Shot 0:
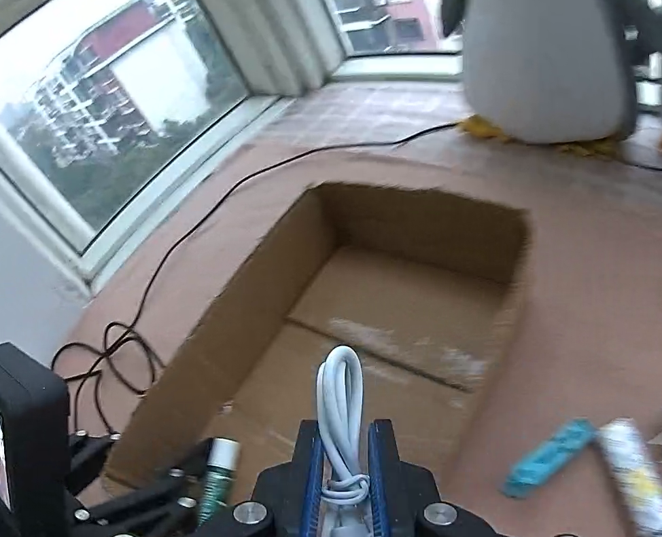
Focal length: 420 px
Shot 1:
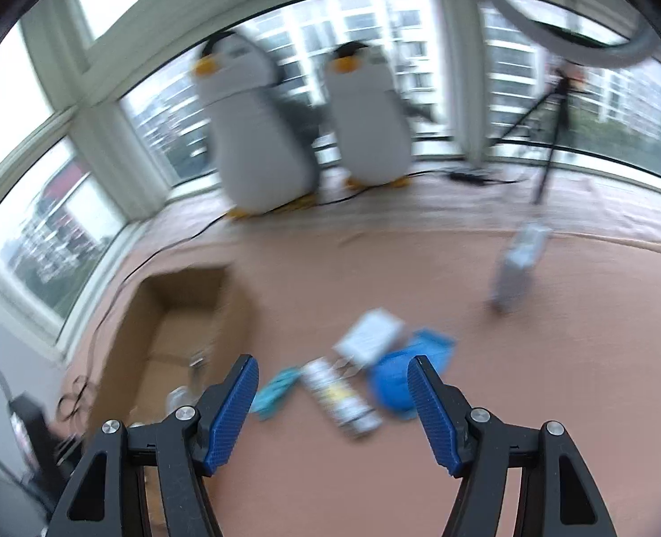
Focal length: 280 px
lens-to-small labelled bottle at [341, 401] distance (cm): 21.0
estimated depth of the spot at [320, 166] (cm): 39.8
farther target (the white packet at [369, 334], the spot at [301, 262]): spot at [301, 262]
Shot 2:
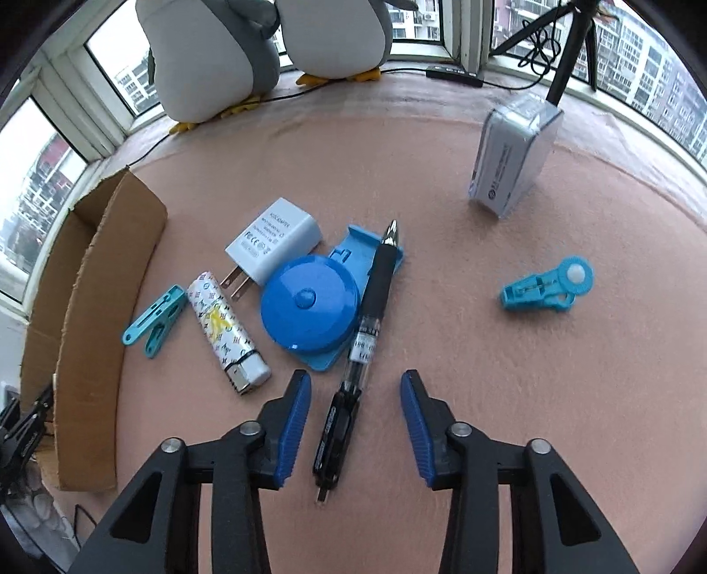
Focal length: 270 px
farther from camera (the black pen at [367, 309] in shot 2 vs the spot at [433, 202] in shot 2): spot at [433, 202] in shot 2
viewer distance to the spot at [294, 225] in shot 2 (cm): 14.0
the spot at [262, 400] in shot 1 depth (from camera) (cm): 21.2
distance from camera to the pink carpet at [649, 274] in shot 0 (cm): 22.7
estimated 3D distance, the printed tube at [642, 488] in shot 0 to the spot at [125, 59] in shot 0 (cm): 66.9
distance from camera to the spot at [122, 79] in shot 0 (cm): 47.6
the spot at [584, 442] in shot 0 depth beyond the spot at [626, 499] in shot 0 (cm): 2.9
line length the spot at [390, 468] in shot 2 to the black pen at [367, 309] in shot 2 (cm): 7.7
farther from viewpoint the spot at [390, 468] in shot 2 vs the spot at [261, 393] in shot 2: spot at [261, 393] in shot 2
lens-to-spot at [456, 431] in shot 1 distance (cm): 6.3
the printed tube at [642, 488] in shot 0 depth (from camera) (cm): 14.4
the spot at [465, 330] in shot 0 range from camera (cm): 24.9
